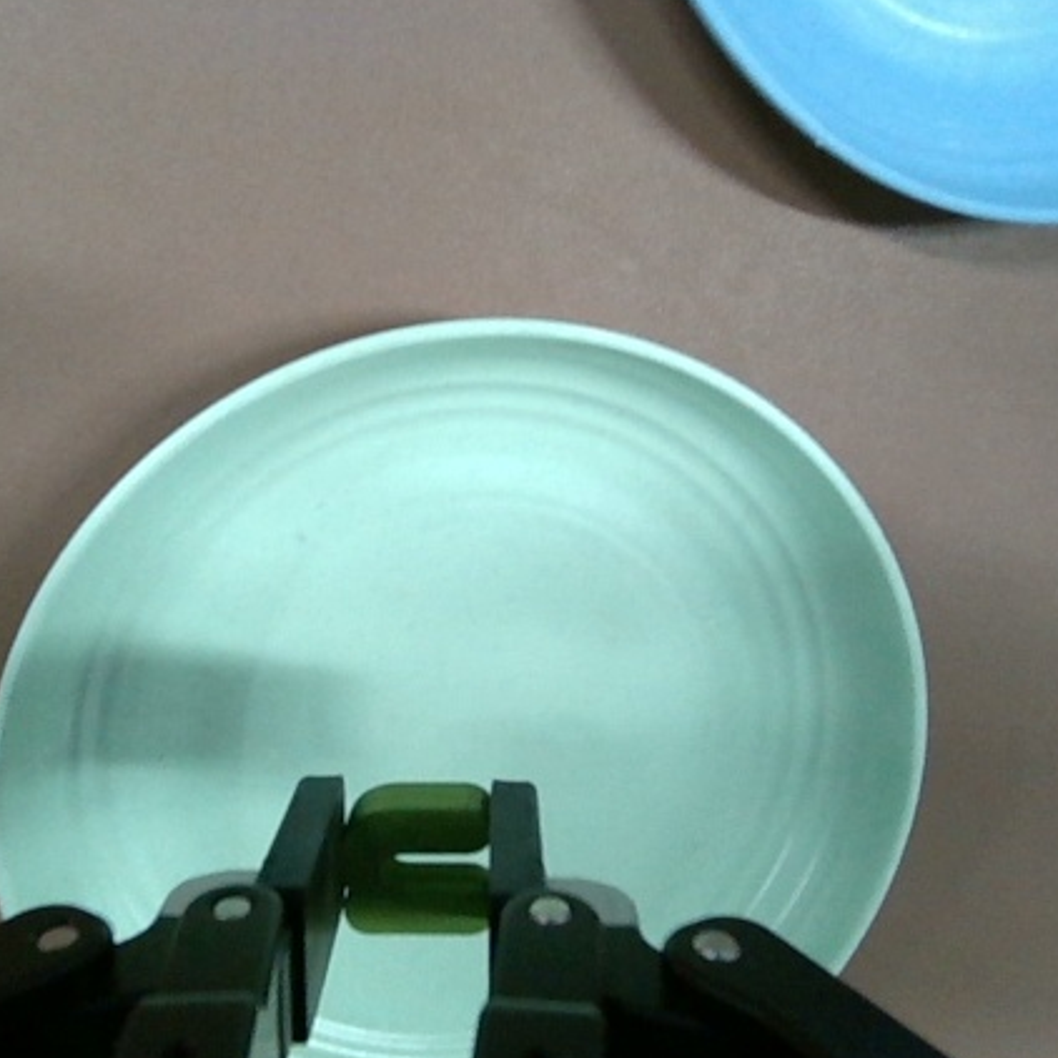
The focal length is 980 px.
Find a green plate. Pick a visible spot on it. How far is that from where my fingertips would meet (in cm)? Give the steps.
Where the fingertips would meet: at (415, 867), depth: about 16.4 cm
Green plate: at (545, 552), depth: about 21.8 cm
Forward = object depth - fingertip depth = 21.8 - 16.4 = 5.4 cm
Right of the fingertips: about 2.6 cm
Down from the fingertips: about -5.0 cm
Straight-line distance = sqrt(forward^2 + right^2 + down^2) = sqrt(5.4^2 + 2.6^2 + (-5.0)^2) = 7.8 cm
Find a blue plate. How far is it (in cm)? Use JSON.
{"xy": [1011, 51], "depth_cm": 21.6}
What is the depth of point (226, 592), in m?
0.20
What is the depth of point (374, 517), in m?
0.21
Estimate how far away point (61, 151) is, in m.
0.19
